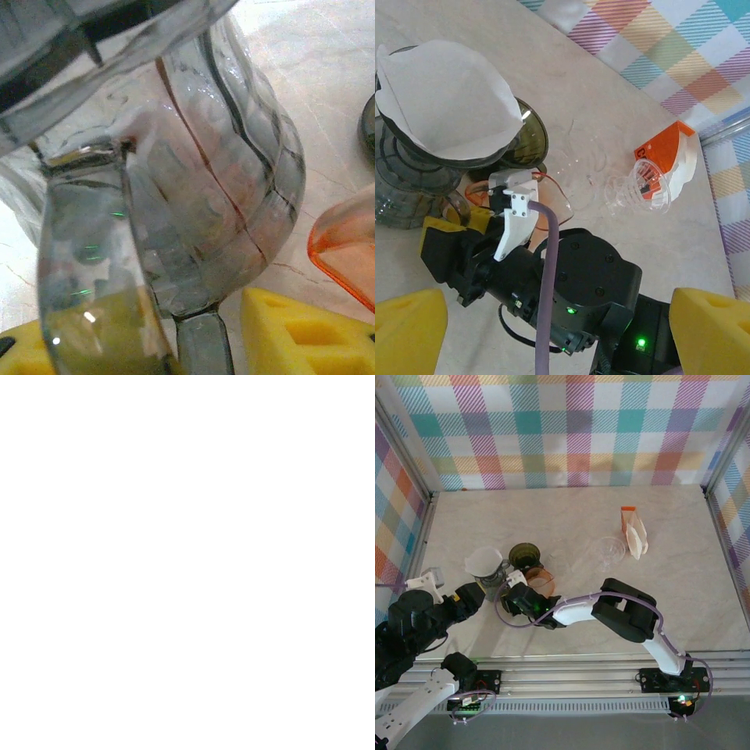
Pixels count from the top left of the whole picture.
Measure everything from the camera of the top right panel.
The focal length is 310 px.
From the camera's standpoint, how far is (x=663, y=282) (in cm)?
61.3

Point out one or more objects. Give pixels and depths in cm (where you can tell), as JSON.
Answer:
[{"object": "glass server", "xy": [380, 191]}, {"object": "dark dripper", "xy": [388, 145], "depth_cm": 26.1}]

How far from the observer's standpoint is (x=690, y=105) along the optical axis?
2.977ft

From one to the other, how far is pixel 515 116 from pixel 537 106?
0.310m

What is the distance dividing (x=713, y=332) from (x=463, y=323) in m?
0.332

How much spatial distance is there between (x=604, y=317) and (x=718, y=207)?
86.2 cm

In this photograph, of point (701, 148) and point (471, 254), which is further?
point (701, 148)

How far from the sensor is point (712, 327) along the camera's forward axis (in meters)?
0.071

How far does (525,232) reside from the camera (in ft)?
0.977

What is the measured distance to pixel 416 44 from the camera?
431mm

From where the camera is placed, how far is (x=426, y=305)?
79mm

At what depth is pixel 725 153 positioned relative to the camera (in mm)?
987

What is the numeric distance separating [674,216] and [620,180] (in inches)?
7.57

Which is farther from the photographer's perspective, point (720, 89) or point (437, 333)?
point (720, 89)

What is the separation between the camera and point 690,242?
73.8 cm

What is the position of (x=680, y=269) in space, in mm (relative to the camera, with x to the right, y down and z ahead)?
(257, 179, 669)

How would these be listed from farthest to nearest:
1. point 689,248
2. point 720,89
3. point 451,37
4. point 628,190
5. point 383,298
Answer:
point 720,89 → point 689,248 → point 628,190 → point 451,37 → point 383,298

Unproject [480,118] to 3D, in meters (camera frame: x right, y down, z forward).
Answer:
(-0.065, -0.054, 0.240)
